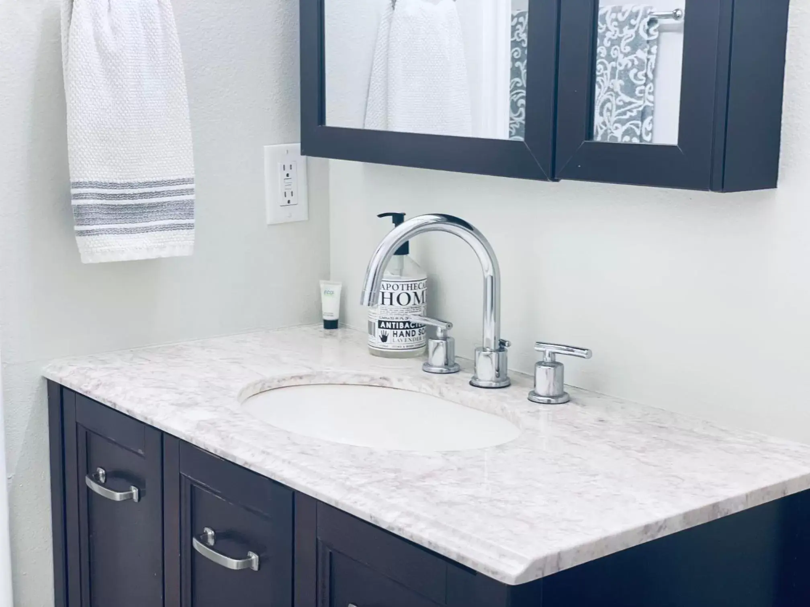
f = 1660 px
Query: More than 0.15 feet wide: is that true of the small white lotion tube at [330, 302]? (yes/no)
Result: no
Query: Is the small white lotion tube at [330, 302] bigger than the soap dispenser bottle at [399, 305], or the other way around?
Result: soap dispenser bottle
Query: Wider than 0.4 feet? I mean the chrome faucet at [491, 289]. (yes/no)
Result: yes
